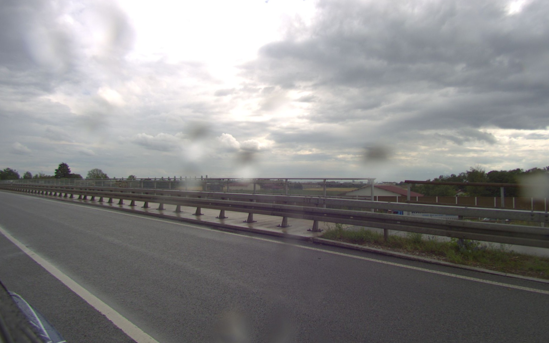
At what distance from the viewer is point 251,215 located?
877 cm

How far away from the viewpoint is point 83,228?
8558mm

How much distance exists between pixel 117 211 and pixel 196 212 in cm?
496

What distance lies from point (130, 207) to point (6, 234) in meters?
5.91

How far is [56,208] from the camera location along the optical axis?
1446 cm

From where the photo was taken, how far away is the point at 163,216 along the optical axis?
10.6 m

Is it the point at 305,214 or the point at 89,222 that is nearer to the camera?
the point at 305,214

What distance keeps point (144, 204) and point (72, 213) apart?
3.56 metres

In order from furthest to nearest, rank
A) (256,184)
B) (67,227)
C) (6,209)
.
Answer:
1. (6,209)
2. (256,184)
3. (67,227)

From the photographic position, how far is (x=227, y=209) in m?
9.08

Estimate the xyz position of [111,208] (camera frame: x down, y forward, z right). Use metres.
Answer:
(1.70, 13.61, -7.62)

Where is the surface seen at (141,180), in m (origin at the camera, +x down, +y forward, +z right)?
(0.63, 20.10, -9.16)

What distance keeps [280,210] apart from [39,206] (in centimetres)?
1495

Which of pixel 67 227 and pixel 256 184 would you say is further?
pixel 256 184

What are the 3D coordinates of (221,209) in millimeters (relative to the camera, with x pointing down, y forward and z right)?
(1165, 9257, -1673)

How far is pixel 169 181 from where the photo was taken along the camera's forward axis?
17.8m

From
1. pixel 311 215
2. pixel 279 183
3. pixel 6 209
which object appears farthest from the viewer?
pixel 6 209

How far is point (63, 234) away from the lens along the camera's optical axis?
7.52 metres

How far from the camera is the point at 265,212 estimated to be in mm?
8078

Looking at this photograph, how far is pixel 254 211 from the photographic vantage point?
830cm

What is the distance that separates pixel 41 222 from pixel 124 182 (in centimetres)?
1274

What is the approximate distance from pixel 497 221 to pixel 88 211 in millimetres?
14429

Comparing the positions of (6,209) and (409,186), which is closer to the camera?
(409,186)
